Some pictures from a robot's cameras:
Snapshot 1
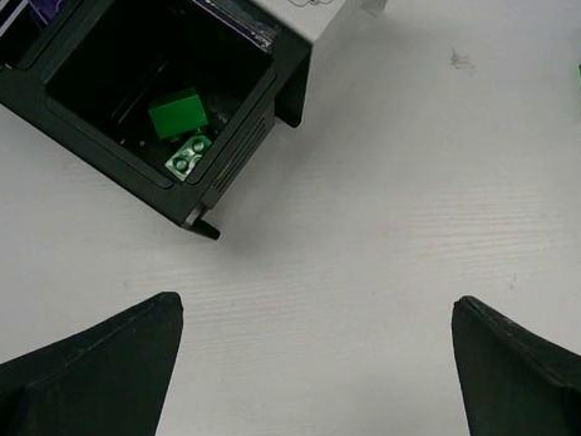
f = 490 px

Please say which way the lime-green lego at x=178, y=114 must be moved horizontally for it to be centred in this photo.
Right.

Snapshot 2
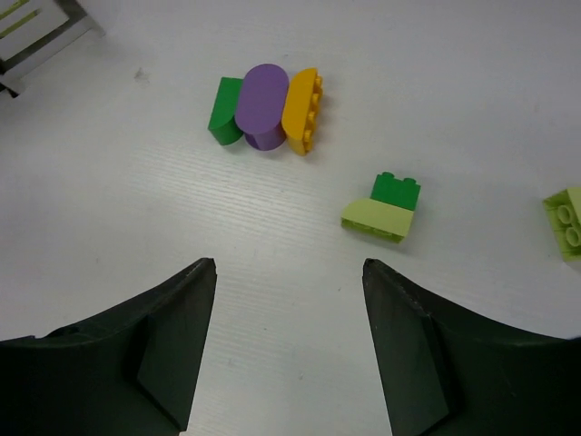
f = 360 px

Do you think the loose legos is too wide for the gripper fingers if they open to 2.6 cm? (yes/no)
Yes.

